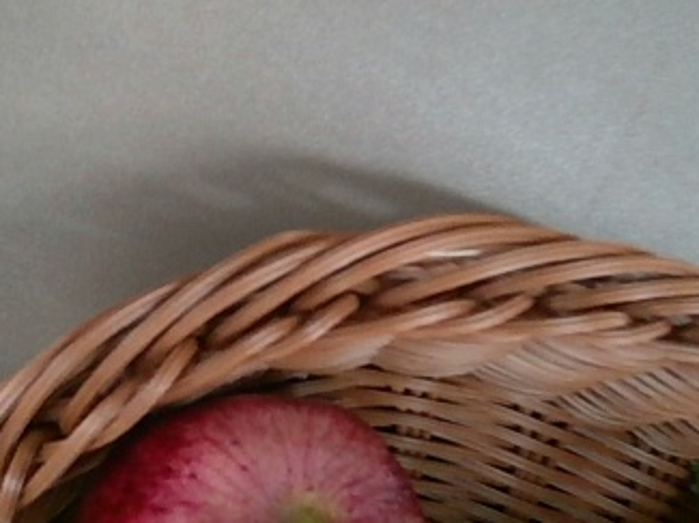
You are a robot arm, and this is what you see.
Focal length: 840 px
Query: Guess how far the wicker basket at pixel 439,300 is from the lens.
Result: Looks like 13.6cm.
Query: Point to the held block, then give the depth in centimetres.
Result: I'd need a view that shows the held block, and this one doesn't.
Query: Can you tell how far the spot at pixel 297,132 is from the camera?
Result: Roughly 18.3cm.
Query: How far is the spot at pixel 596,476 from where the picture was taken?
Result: 19.1cm.
